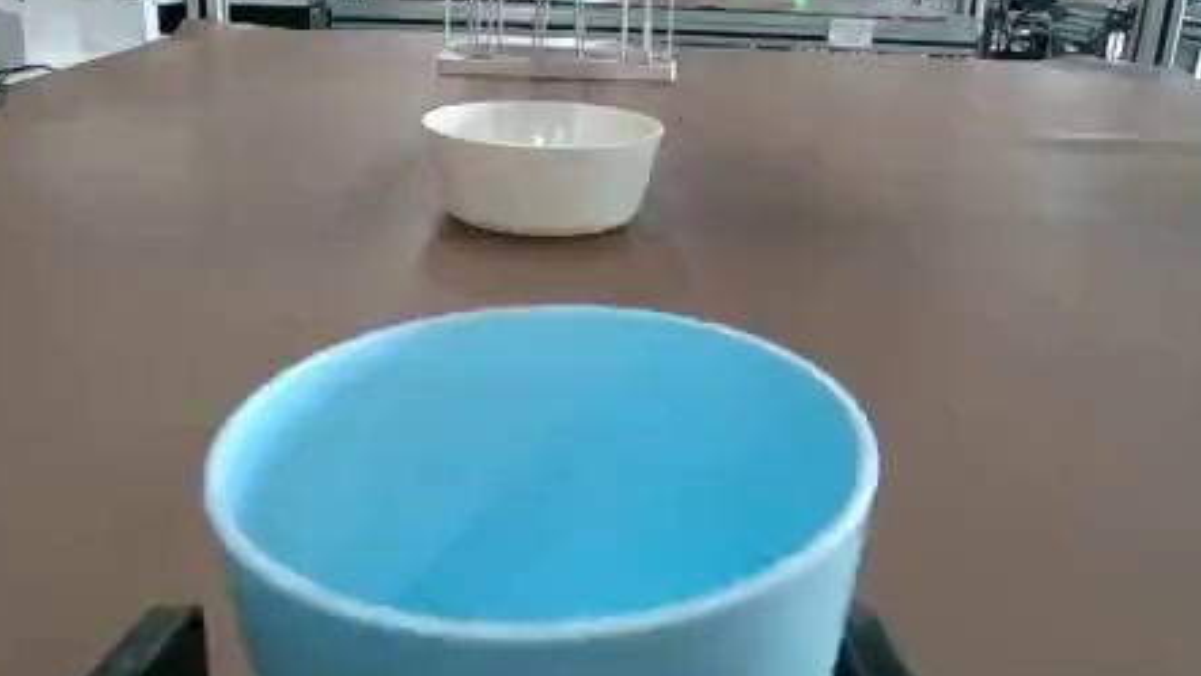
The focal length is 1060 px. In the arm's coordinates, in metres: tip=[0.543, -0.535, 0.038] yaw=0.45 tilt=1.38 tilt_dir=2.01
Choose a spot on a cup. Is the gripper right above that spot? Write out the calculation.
Cup: pixel (542, 568)
Where the gripper would land: (522, 636)
Error right in the image ≈ 0.002 m
Error up in the image ≈ 0.007 m
Image right, in the arm's axes = (cos(yaw), sin(yaw)) = (cos(0.45), sin(0.45)) = (0.900, 0.435)
Image up, in the arm's axes = (-sin(yaw), cos(yaw)) = (-0.435, 0.900)
Move = error right × image right + error up × image up = 0.002 × (0.900, 0.435) + 0.007 × (-0.435, 0.900) = (-0.001, 0.007) m
Target = tip + move = (0.543, -0.535) + (-0.001, 0.007) = (0.542, -0.528) m
Distance to move = √((-0.001)² + 0.007²) = 0.007 m
Lined up (within 0.02 m)? 0.007 < 0.02, so yes
